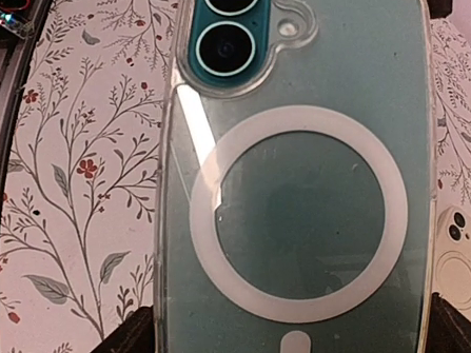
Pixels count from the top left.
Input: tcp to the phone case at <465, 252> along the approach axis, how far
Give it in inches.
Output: approximately 6.5 inches
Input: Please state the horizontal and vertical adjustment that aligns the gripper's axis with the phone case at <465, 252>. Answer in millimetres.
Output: 167 millimetres to the right, 135 millimetres down
